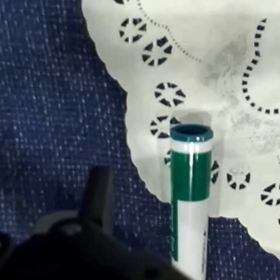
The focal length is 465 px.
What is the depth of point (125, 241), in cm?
24.0
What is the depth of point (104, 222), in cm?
13.0
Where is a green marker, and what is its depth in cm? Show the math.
Pixel: (190, 197)
Opposite edges: (170, 202), (208, 204)
Span in pixels = √((208 - 170)² + (204 - 202)²) = 38 px
Real span ≈ 1.8 cm
Distance from the camera = focal length × real span / span in pixels = 465 × 1.8 / 38 = 22.0 cm
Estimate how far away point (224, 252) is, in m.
0.24
